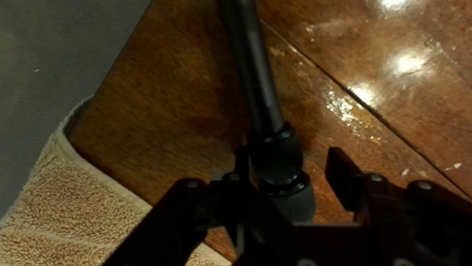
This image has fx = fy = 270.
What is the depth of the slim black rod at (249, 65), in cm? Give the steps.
Actual size: about 1.6 cm
Edges: (239, 68), (268, 61)
Size in pixels = sqrt((268 - 239)^2 + (68 - 61)^2) = 30 px
Depth = focal length * actual size / size in pixels = 270 * 1.6 / 30 = 14.4 cm
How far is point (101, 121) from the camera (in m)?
0.163
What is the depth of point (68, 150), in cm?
16.5
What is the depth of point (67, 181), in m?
0.170
